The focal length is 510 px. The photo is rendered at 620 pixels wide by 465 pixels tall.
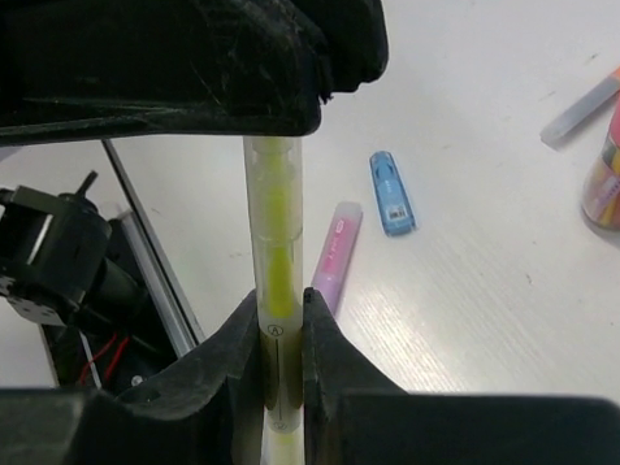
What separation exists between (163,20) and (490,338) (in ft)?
1.139

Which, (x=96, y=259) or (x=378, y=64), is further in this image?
(x=96, y=259)

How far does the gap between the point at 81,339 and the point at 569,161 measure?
0.451 meters

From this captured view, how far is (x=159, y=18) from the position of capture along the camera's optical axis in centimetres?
7.4

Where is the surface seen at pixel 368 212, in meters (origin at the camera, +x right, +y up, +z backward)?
(0.051, 0.018, -0.449)

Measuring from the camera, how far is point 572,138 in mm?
430

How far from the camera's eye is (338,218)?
0.442 m

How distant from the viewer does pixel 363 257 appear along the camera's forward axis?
0.428 meters

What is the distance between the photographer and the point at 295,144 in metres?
0.091

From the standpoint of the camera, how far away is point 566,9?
0.504 m

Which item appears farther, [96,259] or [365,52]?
[96,259]

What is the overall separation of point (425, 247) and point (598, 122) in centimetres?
18.3

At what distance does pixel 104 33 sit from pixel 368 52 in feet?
0.141

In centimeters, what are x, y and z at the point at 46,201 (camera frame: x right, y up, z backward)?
(-18.6, 2.1, -35.6)

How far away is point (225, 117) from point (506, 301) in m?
0.346

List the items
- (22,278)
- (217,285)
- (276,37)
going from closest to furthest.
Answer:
(276,37) < (22,278) < (217,285)

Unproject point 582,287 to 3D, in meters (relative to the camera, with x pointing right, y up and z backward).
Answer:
(0.197, -0.040, -0.367)

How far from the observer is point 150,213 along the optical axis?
20.49 inches

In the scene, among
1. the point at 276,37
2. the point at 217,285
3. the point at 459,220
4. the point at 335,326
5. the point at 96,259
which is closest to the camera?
the point at 276,37

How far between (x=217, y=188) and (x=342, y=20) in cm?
45.0

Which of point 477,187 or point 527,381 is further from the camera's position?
point 477,187

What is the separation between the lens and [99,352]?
17.38 inches

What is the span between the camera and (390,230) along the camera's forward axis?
0.425 m
